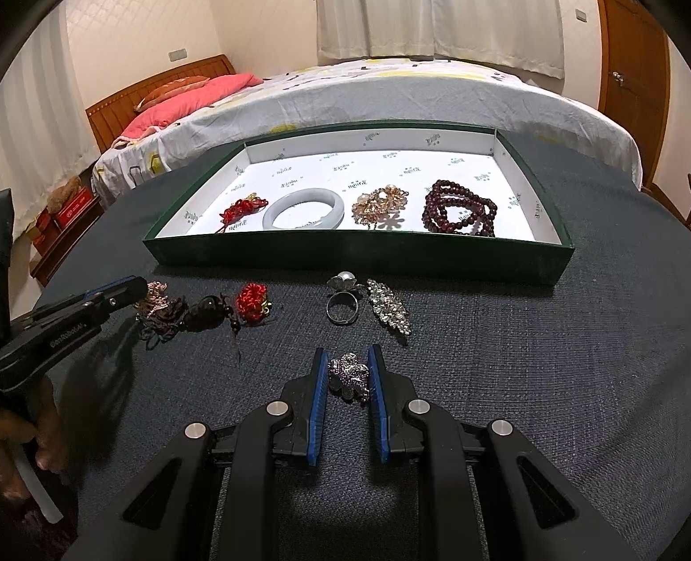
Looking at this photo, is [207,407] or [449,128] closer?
[207,407]

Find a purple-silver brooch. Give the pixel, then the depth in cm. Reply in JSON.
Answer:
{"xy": [349, 375], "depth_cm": 11.8}

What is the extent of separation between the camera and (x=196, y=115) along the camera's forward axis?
766mm

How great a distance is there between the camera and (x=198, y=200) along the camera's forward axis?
261 mm

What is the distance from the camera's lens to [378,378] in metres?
0.094

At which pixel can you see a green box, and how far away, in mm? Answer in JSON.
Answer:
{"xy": [358, 258], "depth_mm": 156}

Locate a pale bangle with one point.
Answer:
(304, 209)

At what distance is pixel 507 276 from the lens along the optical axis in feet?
0.459

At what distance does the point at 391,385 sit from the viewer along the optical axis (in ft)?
0.290

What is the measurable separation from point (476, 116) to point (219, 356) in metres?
0.546

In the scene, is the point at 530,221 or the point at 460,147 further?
the point at 460,147

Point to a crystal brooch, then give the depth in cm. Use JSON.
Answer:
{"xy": [389, 306], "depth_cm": 13.9}

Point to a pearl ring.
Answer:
(343, 304)

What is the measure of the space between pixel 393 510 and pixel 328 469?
0.034 metres

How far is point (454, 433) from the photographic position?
62 mm

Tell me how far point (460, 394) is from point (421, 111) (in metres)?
0.510

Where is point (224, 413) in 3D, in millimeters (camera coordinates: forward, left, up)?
(120, 64, -69)

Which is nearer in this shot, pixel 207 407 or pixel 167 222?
pixel 207 407

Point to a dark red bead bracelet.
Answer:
(460, 209)

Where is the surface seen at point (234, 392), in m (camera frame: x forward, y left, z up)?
(0.128, 0.060, -0.060)

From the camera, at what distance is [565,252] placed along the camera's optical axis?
0.375 feet

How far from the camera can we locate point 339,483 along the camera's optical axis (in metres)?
0.092

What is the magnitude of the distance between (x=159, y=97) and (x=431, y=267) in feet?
5.214
